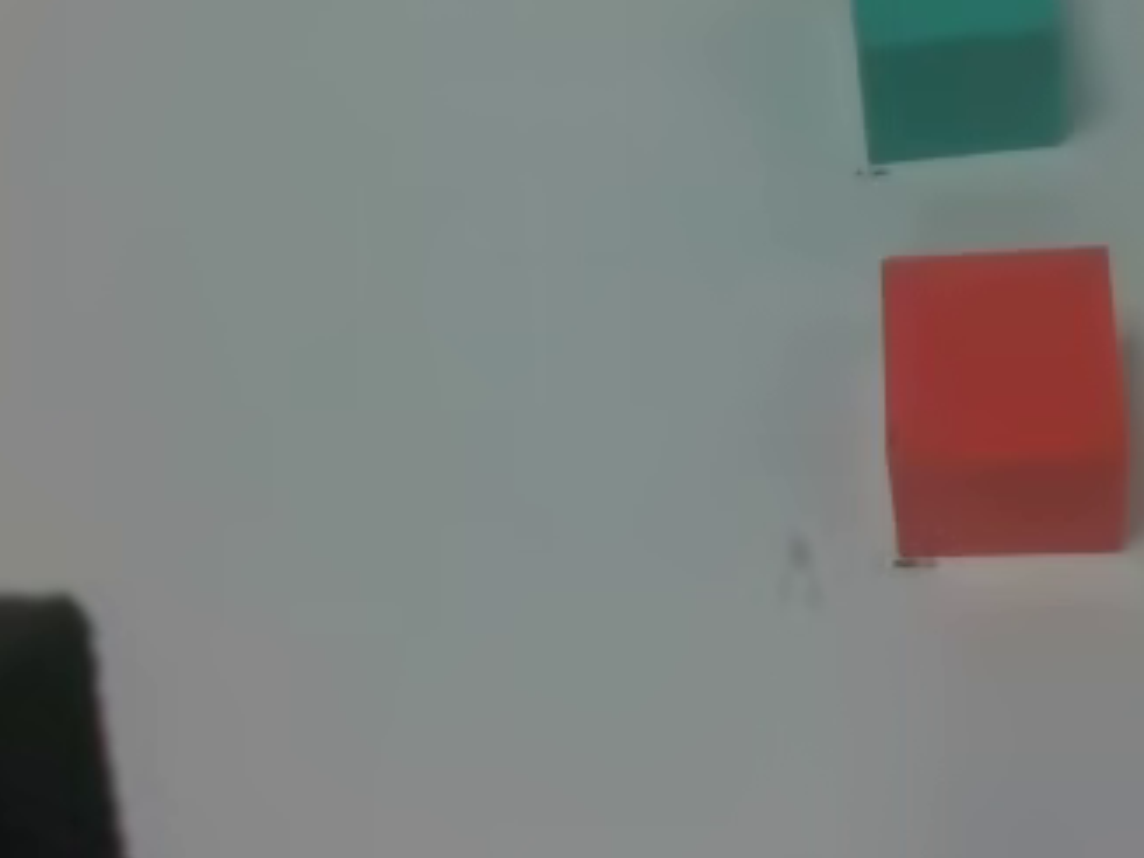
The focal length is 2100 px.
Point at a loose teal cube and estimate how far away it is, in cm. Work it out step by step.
Location: (949, 15)
Edges: (854, 30), (1062, 10)
Apparent size = √((1062 - 854)² + (30 - 10)²) = 209 px
Actual size ≈ 3.9 cm
Distance = focal length × actual size / apparent size = 2100 × 3.9 / 209 = 39.2 cm
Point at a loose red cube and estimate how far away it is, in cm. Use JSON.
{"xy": [1009, 397], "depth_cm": 34.2}
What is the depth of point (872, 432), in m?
0.381
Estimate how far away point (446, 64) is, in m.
0.450
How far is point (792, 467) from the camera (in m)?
0.379
